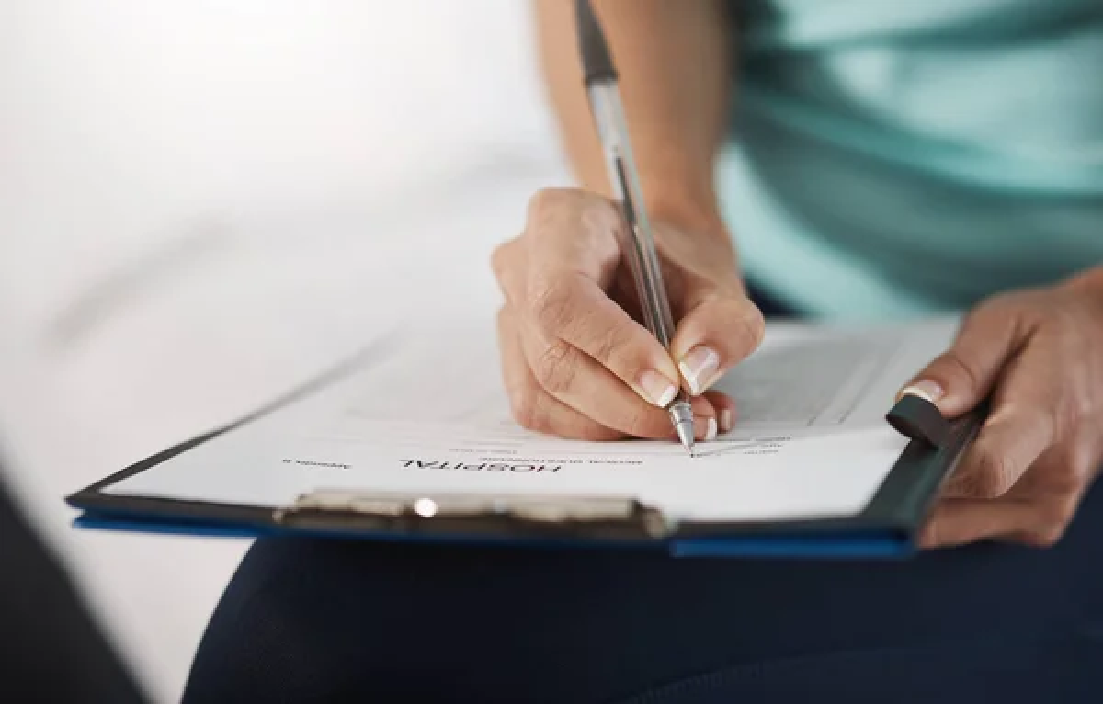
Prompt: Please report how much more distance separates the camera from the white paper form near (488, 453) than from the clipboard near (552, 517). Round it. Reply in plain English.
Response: My estimate is 0.08 m.

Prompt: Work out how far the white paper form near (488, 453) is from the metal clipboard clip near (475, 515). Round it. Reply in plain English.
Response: Somewhere around 0.08 m.

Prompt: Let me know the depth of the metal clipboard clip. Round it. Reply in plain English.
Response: Its depth is about 0.41 m.

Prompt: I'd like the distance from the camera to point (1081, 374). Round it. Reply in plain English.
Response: Approximately 0.54 m.

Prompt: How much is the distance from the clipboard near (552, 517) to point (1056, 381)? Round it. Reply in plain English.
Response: About 0.20 m.

